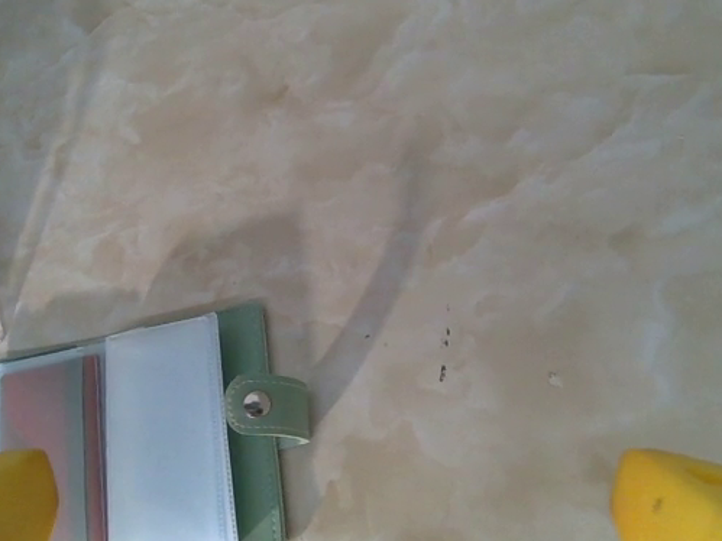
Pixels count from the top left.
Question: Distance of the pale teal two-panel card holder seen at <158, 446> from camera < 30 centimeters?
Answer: yes

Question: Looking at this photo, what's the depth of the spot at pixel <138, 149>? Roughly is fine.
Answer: about 29 centimeters

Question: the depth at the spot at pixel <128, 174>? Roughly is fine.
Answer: about 29 centimeters

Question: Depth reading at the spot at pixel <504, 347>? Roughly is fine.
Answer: about 22 centimeters

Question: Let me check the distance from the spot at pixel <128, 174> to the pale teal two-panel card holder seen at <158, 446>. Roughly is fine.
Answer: about 14 centimeters

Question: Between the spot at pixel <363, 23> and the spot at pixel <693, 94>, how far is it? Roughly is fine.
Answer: about 14 centimeters

